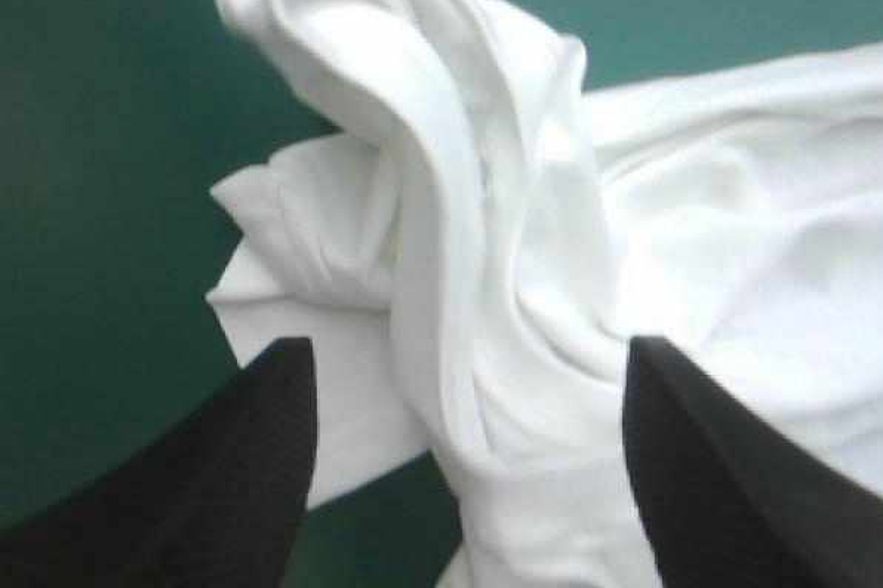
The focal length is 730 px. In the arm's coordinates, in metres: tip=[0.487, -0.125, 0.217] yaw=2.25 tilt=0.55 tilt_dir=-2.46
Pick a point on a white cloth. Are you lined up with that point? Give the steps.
White cloth: at (498, 322)
Spot straight below the gripper: (477, 361)
Offset right in the image ≈ 0.007 m
Offset up in the image ≈ 0.012 m
Image right, in the arm's axes = (cos(yaw), sin(yaw)) = (cos(2.25), sin(2.25)) = (-0.628, 0.778)
Image up, in the arm's axes = (-sin(yaw), cos(yaw)) = (-0.778, -0.628)
Move = offset right × image right + offset up × image up = 0.007 × (-0.628, 0.778) + 0.012 × (-0.778, -0.628) = (-0.014, -0.002) m
Target = tip + move = (0.487, -0.125) + (-0.014, -0.002) = (0.473, -0.127) m
Length of the move = √((-0.014)² + (-0.002)²) = 0.014 m
Lined up (within 0.02 m)? 0.014 < 0.02, so yes
